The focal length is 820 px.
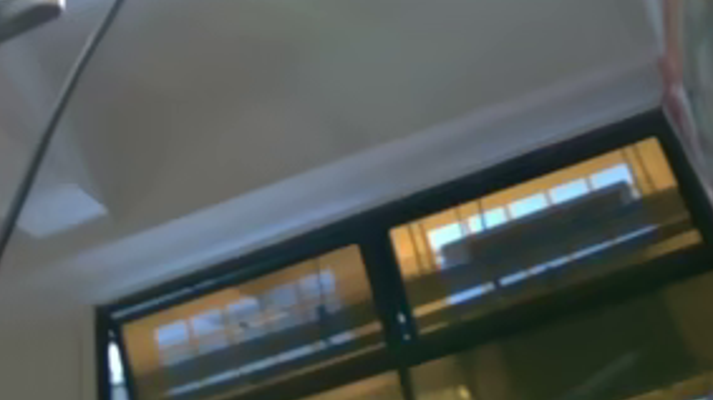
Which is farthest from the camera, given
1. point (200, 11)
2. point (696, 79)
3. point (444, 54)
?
point (444, 54)

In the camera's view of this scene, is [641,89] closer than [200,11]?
No

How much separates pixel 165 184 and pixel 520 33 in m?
1.477

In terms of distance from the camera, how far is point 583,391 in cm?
291.0

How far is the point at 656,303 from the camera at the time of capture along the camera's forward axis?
2931 millimetres

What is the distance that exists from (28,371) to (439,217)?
188.1 cm

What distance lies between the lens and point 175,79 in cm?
302.3

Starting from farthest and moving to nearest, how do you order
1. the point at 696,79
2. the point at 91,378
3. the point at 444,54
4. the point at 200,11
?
1. the point at 91,378
2. the point at 444,54
3. the point at 200,11
4. the point at 696,79

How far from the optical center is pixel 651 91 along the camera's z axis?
3068 millimetres

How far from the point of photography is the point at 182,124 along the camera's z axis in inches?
127.57

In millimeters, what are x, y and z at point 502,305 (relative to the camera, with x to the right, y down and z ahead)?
(563, 406, 3126)

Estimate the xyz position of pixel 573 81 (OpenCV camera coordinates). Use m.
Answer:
(0.790, -0.430, 2.939)

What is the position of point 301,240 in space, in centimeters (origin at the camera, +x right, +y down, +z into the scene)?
(-23.1, 17.1, 349.4)

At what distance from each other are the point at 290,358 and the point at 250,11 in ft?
4.564

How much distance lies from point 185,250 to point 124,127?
0.559 meters

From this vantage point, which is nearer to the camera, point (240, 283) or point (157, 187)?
point (157, 187)

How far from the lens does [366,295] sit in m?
3.339

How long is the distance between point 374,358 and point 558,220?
901 mm

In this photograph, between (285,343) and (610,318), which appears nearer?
(610,318)

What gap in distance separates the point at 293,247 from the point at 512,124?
1.070m

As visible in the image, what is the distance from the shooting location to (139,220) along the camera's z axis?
3242mm

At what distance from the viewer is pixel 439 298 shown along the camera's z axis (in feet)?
10.590

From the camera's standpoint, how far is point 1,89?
9.236 feet
